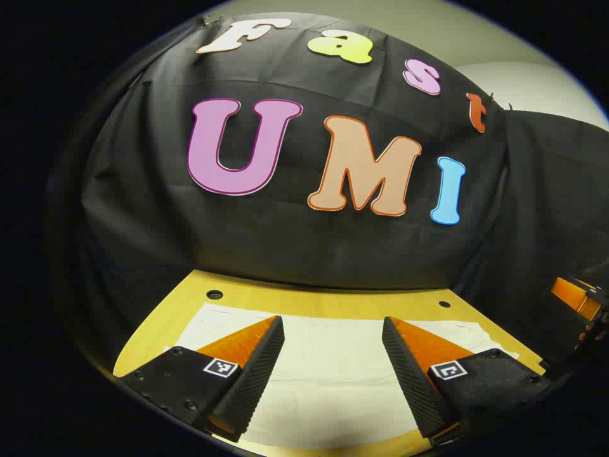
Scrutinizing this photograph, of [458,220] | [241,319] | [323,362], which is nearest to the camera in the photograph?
[323,362]

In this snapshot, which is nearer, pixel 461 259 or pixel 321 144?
pixel 321 144

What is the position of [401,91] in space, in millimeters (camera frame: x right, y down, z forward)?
(279, -500, 444)

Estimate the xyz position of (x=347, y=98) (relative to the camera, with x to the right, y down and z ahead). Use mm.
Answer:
(100, -409, 441)

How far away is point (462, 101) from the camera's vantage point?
453 mm

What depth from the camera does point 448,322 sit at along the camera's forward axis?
1.457 ft

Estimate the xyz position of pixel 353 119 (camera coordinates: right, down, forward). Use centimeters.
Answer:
(11.8, -33.3, 46.0)

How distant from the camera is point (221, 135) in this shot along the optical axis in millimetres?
454

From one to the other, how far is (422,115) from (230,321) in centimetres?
85.6

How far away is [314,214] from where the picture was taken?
535 millimetres

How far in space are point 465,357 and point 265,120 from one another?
0.581 m

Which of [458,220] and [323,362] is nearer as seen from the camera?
[323,362]

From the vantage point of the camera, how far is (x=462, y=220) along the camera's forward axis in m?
0.583

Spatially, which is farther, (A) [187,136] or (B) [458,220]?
(B) [458,220]

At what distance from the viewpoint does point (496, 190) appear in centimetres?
58.6

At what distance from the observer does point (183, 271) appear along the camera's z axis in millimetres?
626

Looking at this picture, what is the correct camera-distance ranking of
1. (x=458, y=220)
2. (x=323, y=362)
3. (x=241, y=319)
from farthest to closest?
(x=458, y=220), (x=241, y=319), (x=323, y=362)

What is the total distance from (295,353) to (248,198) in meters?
0.432

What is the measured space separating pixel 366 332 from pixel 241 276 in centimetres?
41.5

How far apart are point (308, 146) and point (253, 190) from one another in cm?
18.8

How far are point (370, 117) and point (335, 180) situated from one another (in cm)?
23.5

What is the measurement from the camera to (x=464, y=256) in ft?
2.034

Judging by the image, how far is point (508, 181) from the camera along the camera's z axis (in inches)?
21.84
